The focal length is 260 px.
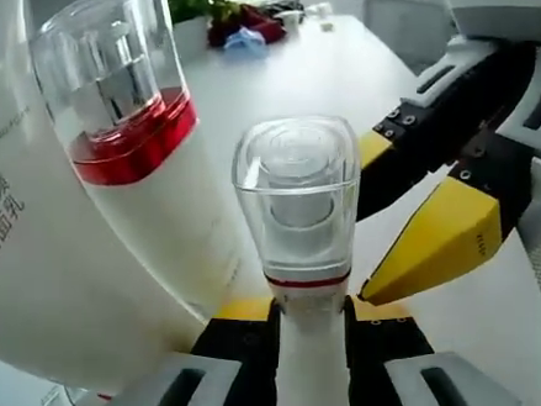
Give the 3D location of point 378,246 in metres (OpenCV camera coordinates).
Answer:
(0.076, 0.032, 0.172)

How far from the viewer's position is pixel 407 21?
0.924 m

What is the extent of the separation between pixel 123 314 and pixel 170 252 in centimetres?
13.1

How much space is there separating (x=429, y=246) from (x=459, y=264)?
0.014m

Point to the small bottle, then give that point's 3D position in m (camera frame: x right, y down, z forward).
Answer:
(296,204), at (0.006, 0.000, 0.059)

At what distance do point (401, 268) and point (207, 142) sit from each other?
0.915 ft

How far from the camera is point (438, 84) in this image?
0.295 ft

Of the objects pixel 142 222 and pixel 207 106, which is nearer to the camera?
pixel 142 222

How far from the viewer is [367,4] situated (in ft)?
3.027

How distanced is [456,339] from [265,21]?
848 mm

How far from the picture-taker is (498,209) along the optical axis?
0.055m

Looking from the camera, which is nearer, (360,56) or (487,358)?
(487,358)

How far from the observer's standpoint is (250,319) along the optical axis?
92mm

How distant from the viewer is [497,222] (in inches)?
2.22

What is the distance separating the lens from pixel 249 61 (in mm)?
559

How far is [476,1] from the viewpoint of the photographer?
0.061 meters

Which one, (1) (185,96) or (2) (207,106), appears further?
(2) (207,106)

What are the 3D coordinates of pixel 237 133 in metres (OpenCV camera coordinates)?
(-0.041, -0.083, 0.308)
